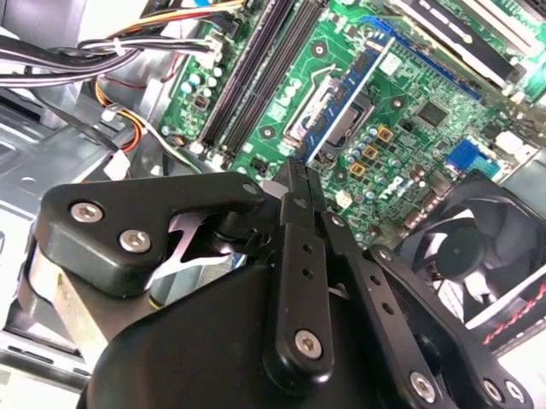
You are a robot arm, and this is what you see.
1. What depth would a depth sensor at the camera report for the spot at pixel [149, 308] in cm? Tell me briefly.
I'd say 7.5 centimetres.
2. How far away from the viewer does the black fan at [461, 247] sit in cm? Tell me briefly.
About 21.8 centimetres.
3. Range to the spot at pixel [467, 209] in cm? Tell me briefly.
It's roughly 23.4 centimetres from the lens.
